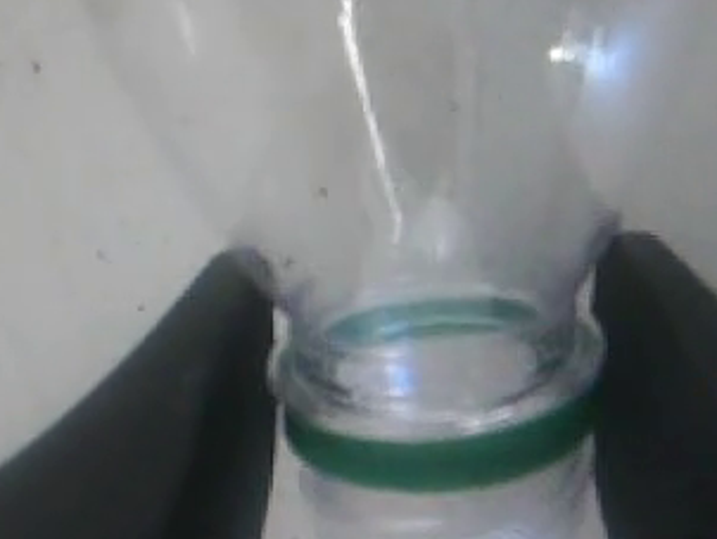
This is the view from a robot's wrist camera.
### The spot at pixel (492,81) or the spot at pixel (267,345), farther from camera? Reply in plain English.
The spot at pixel (492,81) is deeper.

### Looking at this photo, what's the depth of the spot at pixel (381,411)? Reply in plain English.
It's about 0.113m away.

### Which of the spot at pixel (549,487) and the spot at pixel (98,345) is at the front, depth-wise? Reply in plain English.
The spot at pixel (549,487) is nearer.

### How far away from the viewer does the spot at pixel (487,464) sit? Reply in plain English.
0.113m from the camera.

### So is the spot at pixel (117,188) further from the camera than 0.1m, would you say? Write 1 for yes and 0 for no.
1

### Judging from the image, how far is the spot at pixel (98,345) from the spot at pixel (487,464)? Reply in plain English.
Estimated: 0.088m.

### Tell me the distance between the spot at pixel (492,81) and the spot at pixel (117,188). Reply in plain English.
Just about 0.060m.

